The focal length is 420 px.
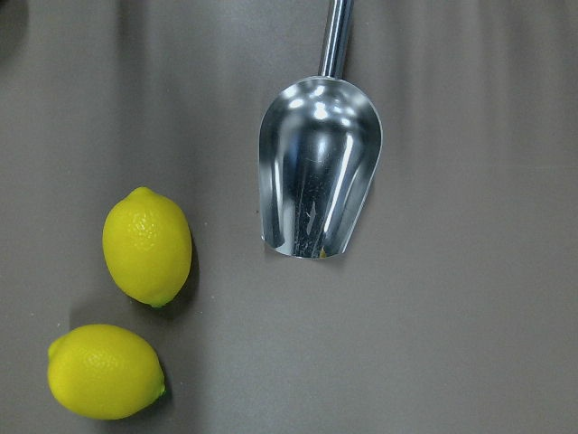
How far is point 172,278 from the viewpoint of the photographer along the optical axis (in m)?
0.318

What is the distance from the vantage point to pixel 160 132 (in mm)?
366

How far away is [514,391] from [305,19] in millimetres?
383

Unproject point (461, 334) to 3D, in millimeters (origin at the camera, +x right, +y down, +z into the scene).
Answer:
(154, 107, 376)

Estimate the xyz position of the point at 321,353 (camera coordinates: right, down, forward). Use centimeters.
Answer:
(2.7, 12.2, 37.2)

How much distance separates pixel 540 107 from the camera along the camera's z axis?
1.225ft

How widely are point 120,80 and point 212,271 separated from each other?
0.186 meters

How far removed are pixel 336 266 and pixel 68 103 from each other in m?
0.275

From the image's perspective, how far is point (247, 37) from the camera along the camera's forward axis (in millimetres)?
367

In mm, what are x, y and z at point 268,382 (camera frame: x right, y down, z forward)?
(-19, 148, 371)

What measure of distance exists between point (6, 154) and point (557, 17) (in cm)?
50.3

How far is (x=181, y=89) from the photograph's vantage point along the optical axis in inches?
14.40

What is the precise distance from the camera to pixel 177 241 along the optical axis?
31.8cm

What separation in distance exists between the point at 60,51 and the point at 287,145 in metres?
0.219

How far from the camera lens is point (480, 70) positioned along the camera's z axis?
1.219 feet

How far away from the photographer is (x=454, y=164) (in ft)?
1.223

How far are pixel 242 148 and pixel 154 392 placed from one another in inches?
8.42

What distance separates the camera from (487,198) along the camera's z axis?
1.227 ft

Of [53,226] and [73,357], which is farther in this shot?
[53,226]

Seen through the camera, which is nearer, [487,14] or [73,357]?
[73,357]

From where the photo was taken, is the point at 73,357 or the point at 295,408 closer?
the point at 73,357
